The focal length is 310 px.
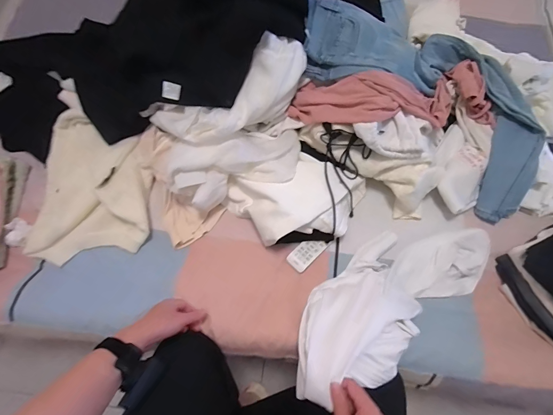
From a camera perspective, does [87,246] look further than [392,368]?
Yes

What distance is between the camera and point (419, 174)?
0.647m

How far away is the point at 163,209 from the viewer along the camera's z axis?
68.2 cm

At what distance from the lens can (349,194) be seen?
666 millimetres

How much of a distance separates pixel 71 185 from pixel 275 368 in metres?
0.754

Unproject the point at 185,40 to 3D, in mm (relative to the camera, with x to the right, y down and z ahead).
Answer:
(-175, -322, 590)

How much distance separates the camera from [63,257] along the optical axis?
64.8cm

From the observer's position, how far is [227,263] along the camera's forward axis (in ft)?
2.128

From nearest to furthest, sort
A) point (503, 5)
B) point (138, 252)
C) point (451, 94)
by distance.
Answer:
1. point (138, 252)
2. point (451, 94)
3. point (503, 5)

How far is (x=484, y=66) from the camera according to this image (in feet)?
2.306

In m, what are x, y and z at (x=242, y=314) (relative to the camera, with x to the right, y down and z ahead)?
(-0.068, 0.213, 0.606)

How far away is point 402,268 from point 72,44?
0.936 meters

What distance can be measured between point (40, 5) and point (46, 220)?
2.315ft

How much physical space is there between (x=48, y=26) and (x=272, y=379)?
50.10 inches

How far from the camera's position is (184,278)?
0.626 meters

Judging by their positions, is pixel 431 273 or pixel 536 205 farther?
pixel 536 205

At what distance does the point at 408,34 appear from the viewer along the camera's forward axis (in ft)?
2.526

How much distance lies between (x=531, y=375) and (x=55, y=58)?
4.139 feet

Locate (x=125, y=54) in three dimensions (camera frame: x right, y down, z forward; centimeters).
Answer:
(-27.5, -28.0, 55.7)

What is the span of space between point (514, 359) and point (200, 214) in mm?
686

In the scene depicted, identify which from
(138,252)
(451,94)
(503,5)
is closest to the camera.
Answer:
(138,252)

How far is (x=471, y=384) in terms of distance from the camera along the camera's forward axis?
59.6cm

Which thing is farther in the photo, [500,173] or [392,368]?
[500,173]
